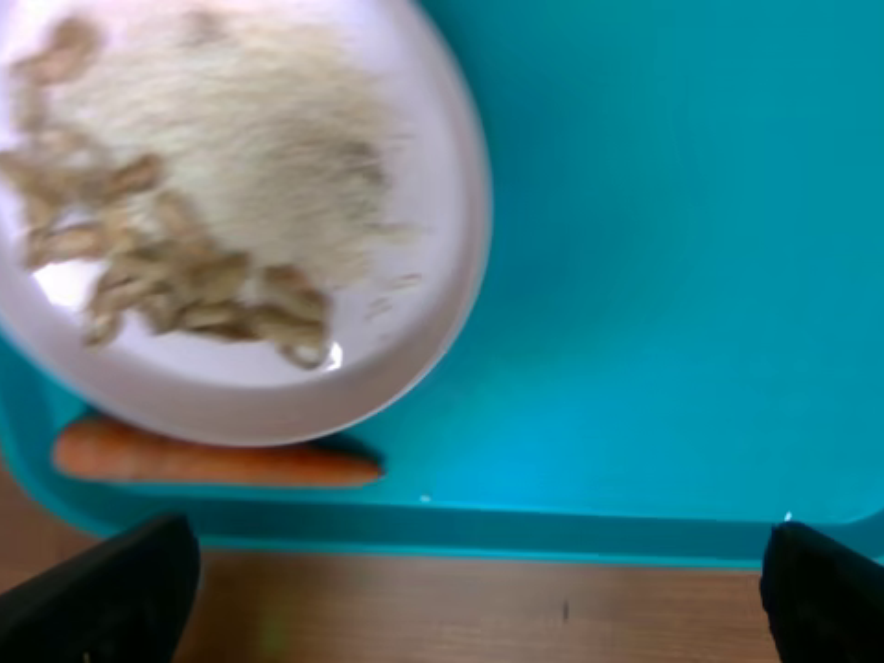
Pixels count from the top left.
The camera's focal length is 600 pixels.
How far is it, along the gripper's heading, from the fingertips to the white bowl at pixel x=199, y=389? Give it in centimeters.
I'd say 13.2 cm.
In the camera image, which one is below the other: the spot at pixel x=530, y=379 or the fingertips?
The fingertips appear below the spot at pixel x=530, y=379 in the camera image.
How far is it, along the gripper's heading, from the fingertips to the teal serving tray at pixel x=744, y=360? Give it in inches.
Close to 5.7 in.
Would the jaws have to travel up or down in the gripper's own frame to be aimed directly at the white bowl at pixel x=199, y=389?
To aim directly at the white bowl at pixel x=199, y=389, the end effector must shift, in its own frame, down.
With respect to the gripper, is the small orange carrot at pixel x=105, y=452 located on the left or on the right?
The small orange carrot at pixel x=105, y=452? left.
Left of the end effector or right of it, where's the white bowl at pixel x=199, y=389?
For the white bowl at pixel x=199, y=389, it's left.
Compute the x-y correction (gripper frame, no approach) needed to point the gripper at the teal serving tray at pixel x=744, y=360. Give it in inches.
The alignment correction needed for the teal serving tray at pixel x=744, y=360 in the end effector's frame is 4.3 in to the right and 1.8 in down.
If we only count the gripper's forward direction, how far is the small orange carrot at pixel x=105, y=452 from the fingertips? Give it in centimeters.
11.5 cm ahead.
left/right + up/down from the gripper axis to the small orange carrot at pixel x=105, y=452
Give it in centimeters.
It's 14.6 cm to the left and 7.1 cm down.
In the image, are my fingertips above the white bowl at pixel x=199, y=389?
No.
